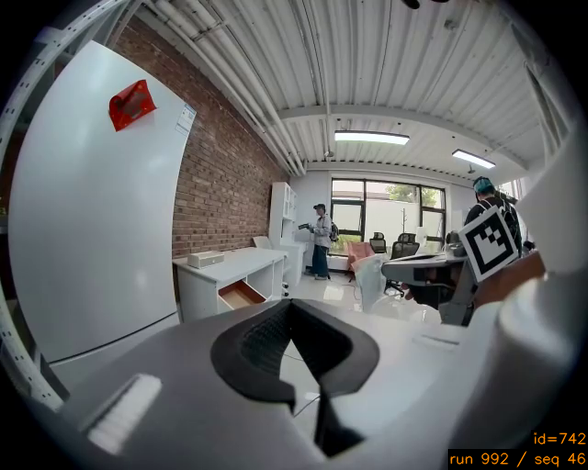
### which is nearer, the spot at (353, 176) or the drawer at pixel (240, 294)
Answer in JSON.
{"estimate": "drawer at pixel (240, 294)"}

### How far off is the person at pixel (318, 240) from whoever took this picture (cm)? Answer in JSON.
{"estimate_cm": 285}

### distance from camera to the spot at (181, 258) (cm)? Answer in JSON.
{"estimate_cm": 98}

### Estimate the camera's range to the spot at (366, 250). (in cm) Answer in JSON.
{"estimate_cm": 316}

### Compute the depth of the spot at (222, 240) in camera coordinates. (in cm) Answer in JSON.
{"estimate_cm": 150}

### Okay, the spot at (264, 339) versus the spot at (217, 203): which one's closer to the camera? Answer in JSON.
{"estimate": "spot at (264, 339)"}

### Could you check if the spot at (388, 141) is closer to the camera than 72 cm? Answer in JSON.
{"estimate": false}

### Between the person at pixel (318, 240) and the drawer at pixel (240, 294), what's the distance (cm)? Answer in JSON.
{"estimate_cm": 211}

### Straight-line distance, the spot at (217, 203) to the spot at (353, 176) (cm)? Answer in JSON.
{"estimate_cm": 357}

